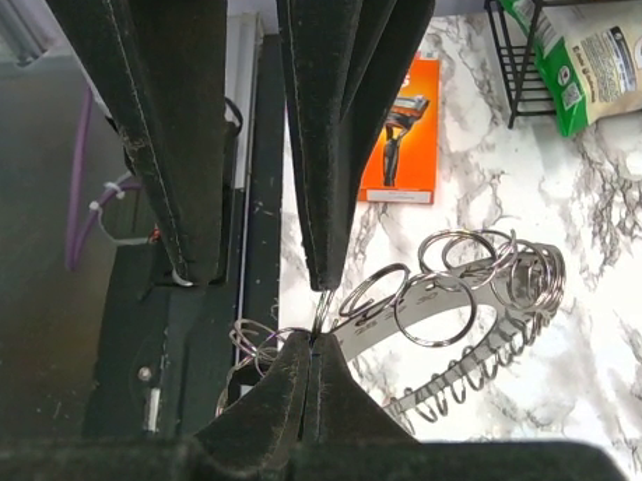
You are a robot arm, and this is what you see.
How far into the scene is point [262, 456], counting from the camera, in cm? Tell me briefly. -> Approximately 6.9 cm.
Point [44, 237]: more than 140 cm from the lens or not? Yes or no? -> no
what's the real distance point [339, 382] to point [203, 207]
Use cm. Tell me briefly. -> Approximately 5.3 cm.
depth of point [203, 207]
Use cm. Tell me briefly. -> Point [203, 207] sits about 12.8 cm away.
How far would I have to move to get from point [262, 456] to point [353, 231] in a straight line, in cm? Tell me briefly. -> Estimated: 46.2 cm.
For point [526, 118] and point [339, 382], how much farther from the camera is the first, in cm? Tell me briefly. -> 47.5 cm more distance.
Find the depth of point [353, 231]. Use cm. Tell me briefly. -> Maybe 52.8 cm.
